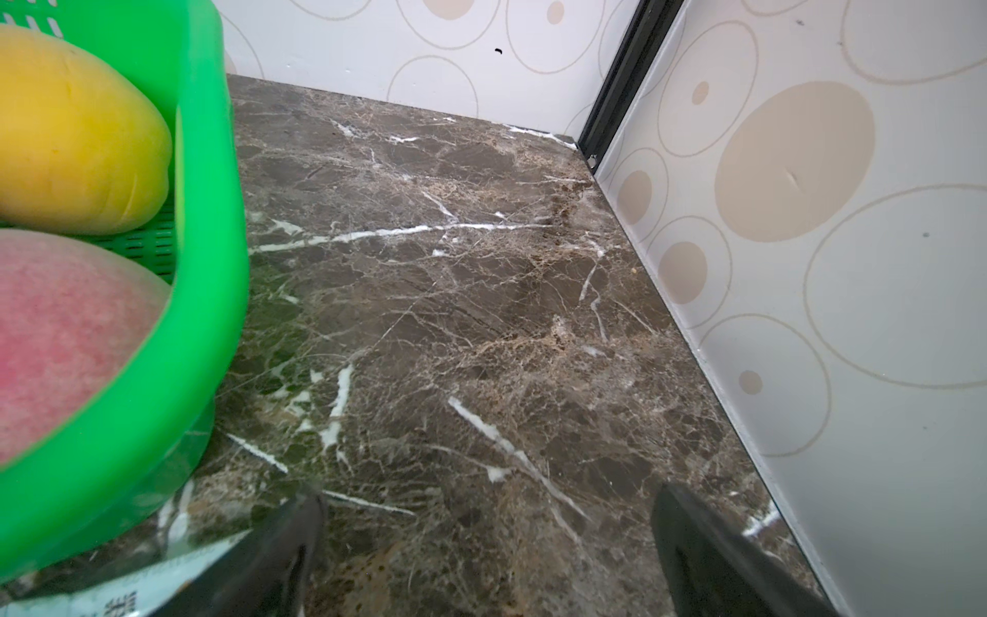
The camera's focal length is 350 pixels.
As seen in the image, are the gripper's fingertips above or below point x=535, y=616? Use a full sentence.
In the image, the gripper's fingertips are above point x=535, y=616.

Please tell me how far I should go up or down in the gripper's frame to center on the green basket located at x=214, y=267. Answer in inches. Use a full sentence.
The up/down offset of the green basket located at x=214, y=267 from the tool axis, in gripper coordinates, is 2.3 in up.

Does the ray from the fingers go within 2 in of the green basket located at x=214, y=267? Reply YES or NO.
NO

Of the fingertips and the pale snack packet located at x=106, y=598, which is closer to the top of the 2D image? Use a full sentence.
The fingertips are closer to the top edge than the pale snack packet located at x=106, y=598.

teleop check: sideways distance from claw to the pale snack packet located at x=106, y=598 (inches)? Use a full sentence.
The left/right displacement of the pale snack packet located at x=106, y=598 relative to the tool tip is 4.6 in to the left.

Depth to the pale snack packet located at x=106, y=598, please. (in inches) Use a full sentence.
The camera's distance to the pale snack packet located at x=106, y=598 comes out to 4.1 in.

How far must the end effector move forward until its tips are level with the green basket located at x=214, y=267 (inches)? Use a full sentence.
The forward offset of the green basket located at x=214, y=267 from the gripper's fingertips along the gripper's pointing direction is 0.6 in.

